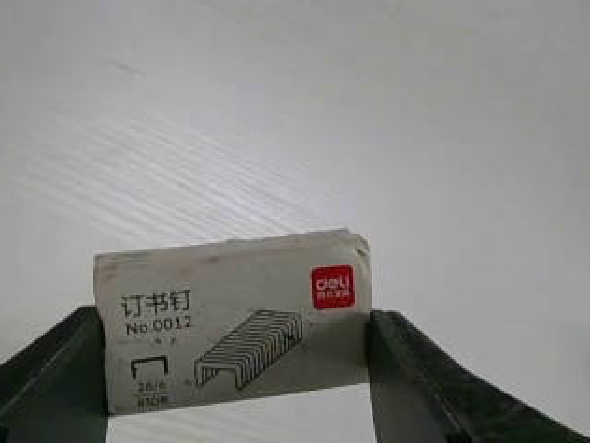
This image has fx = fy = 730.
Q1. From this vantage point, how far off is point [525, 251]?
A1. Around 39.1 centimeters

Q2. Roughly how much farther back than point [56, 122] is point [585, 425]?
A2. Around 12.8 centimeters

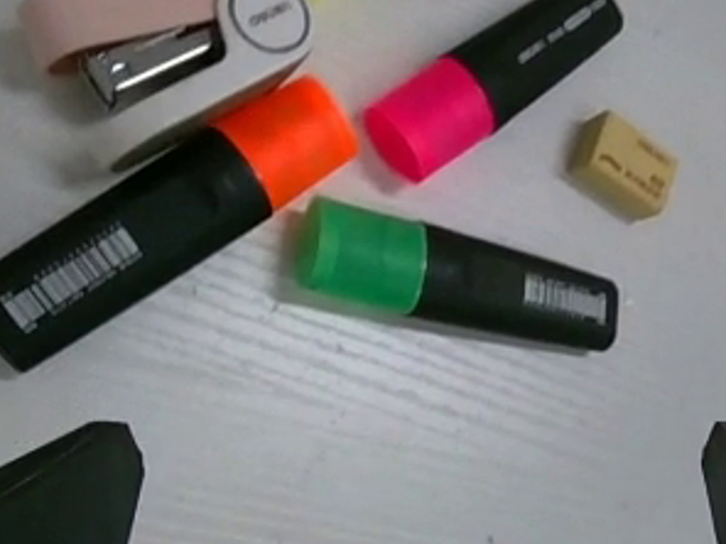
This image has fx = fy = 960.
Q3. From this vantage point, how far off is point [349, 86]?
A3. Around 28.2 centimeters

